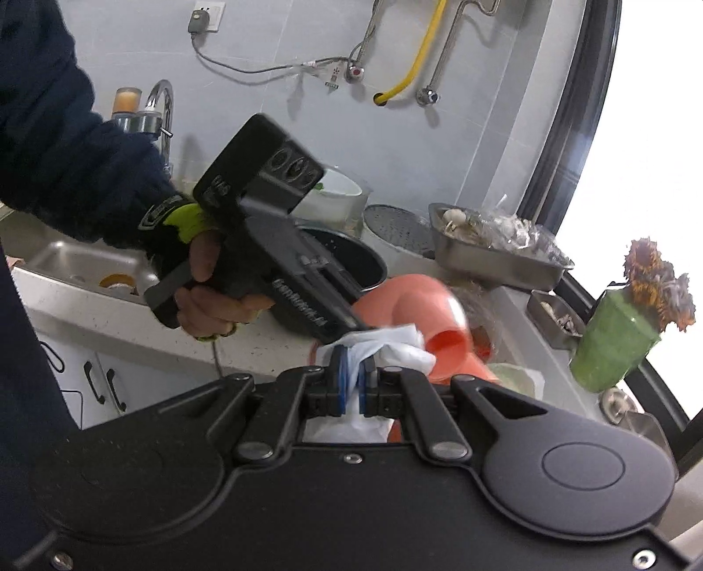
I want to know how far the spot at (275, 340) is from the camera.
Looks like 48.2 cm.
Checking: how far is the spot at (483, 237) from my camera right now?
64.5 cm.
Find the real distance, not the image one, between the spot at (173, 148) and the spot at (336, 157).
Looks like 45.8 cm.
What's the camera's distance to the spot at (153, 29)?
It's about 56.3 cm away.
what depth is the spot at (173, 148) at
It's 76.0 cm away.
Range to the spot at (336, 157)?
Maybe 82.6 cm.
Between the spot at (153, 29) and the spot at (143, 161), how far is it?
Estimated: 73.2 cm.
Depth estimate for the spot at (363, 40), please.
65.0 cm from the camera.
